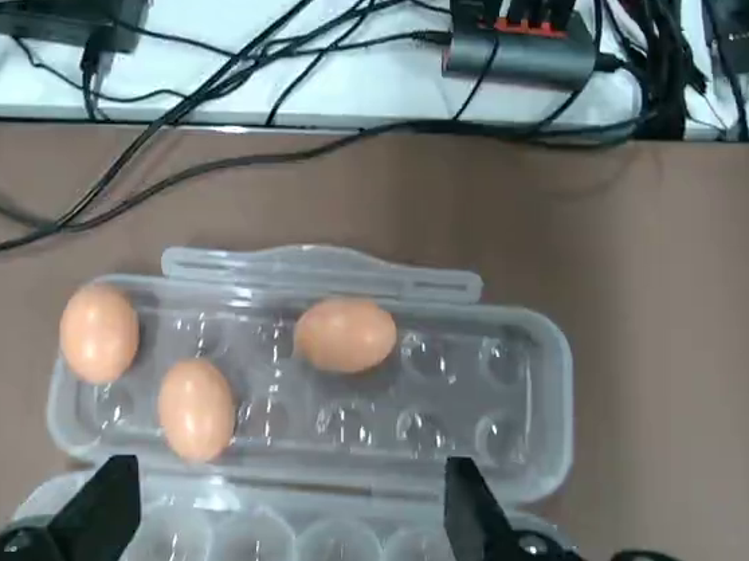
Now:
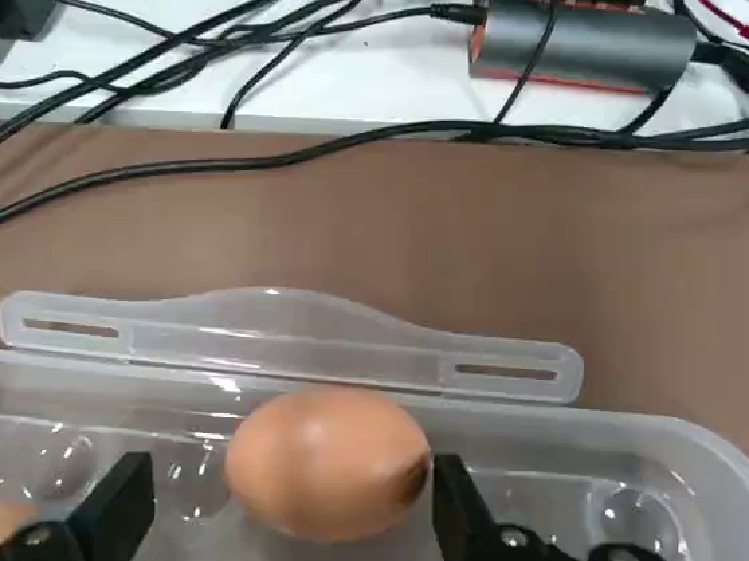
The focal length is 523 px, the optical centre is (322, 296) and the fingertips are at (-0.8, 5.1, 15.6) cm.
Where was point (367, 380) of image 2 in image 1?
[364, 291]
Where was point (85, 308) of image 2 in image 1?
[207, 255]
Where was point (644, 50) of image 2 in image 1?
[561, 65]
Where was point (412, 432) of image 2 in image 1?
[384, 322]
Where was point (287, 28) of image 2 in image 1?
[312, 43]
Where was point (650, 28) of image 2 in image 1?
[566, 49]
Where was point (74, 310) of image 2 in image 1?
[202, 256]
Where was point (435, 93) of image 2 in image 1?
[417, 91]
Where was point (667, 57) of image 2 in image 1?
[576, 70]
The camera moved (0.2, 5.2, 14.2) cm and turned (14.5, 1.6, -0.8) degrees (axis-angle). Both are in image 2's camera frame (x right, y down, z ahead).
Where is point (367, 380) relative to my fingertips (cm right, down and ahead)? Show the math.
In image 1: (364, 291)
Lens distortion: small
Corrected for the turn = (364, 291) rotated by (-14.5, -1.6, 0.8) degrees = (349, 426)
Parallax in y = 426 − 380 = 46 px
Pixels from centre = 426 − 296 = 130 px
Depth = (focal length × move down − pixels from centre × move ahead) / parallax = (523 × 5.2 − 130 × 14.2) / 46 = (2719.6 − 1846) / 46 = 873.6 / 46 = 19.0 cm
Right of the camera = (x − centre x) × depth / focal length = (367 − 322) × 19.0 / 523 = 1.6 cm
Down from the camera = (y − centre y) × depth / focal length = (380 − 296) × 19.0 / 523 = 3.1 cm
Offset = (right, down, depth) − fingertips = (1.6, 3.1, 19.0) − (-0.8, 5.1, 15.6) = (2.4, -2.0, 3.4) cm
Would the fingertips close on that exact spot? no
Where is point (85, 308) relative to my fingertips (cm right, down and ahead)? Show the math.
In image 1: (207, 255)
Lens distortion: small
Corrected for the turn = (207, 255) rotated by (-14.5, -1.6, 0.8) degrees = (190, 387)
Parallax in x = 190 − 85 = 105 px
Pixels from centre = 190 − 322 = -132 px
Depth = (focal length × move right − pixels from centre × move ahead) / parallax = (523 × 0.2 − (-132) × 14.2) / 105 = (104.6 − (-1874.4)) / 105 = 1979 / 105 = 18.8 cm
Right of the camera = (x − centre x) × depth / focal length = (85 − 322) × 18.8 / 523 = -8.5 cm
Down from the camera = (y − centre y) × depth / focal length = (308 − 296) × 18.8 / 523 = 0.4 cm
Offset = (right, down, depth) − fingertips = (-8.5, 0.4, 18.8) − (-0.8, 5.1, 15.6) = (-7.7, -4.7, 3.2) cm
Would the fingertips close on that exact spot? no
